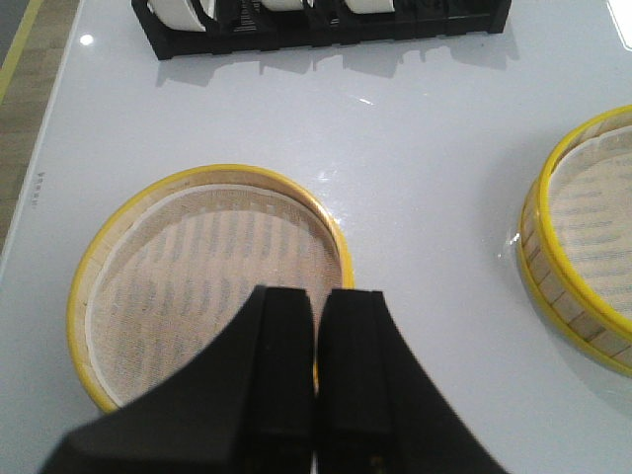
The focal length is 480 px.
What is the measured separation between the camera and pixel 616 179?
412mm

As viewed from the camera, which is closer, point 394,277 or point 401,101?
point 394,277

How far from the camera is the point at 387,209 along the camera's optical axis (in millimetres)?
460

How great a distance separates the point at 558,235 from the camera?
397 millimetres

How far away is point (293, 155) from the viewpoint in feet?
1.648

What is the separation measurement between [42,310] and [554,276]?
43.7cm

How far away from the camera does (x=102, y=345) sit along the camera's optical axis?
39.3 centimetres

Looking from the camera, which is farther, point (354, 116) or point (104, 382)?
point (354, 116)

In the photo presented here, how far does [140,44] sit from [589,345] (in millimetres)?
573

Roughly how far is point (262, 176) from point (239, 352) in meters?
0.347

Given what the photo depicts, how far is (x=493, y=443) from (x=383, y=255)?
16.9cm

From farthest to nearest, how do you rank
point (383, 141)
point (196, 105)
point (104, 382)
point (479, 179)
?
1. point (196, 105)
2. point (383, 141)
3. point (479, 179)
4. point (104, 382)

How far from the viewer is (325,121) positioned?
518 millimetres

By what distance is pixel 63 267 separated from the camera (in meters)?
0.466

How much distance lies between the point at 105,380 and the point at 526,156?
0.418 metres

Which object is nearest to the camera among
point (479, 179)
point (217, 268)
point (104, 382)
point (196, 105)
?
point (104, 382)

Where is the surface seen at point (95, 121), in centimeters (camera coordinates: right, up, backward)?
(-24.9, 10.5, -54.8)

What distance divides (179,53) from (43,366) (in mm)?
368

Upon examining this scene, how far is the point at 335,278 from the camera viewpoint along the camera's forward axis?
394 mm

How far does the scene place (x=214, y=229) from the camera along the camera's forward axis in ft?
1.450

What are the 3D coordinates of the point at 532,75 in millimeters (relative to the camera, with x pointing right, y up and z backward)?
(229, 148, -517)

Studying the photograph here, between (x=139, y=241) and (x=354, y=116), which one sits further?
(x=354, y=116)

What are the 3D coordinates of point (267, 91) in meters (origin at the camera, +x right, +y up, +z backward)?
(-0.056, 0.140, -0.547)
